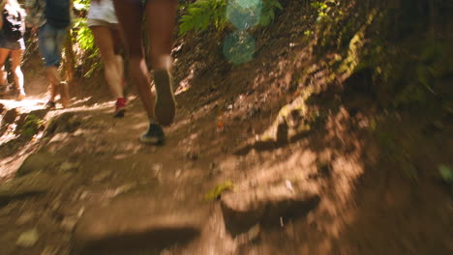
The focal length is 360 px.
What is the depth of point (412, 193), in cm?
107.2
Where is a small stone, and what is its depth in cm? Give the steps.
Pixel: (264, 207)
Opposite edges: (223, 213), (318, 197)
Apparent span = √((318 - 223)² + (213 - 197)²) = 96 px
Actual span ≈ 33.6 cm
Depth = focal length × actual span / apparent span = 360 × 33.6 / 96 = 126.0 cm
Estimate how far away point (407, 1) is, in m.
1.360
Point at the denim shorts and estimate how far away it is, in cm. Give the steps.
Pixel: (51, 43)
Opposite edges: (49, 24), (51, 65)
Apparent span = √((51 - 49)² + (65 - 24)²) = 41 px
Actual span ≈ 33.2 cm
Depth = focal length × actual span / apparent span = 360 × 33.2 / 41 = 291.5 cm
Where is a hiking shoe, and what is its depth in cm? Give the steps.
Pixel: (164, 97)
Opposite edges: (163, 70), (166, 125)
Apparent span = √((166 - 163)² + (125 - 70)²) = 55 px
Actual span ≈ 25.0 cm
Depth = focal length × actual span / apparent span = 360 × 25.0 / 55 = 163.6 cm
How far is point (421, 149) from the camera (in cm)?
111.9
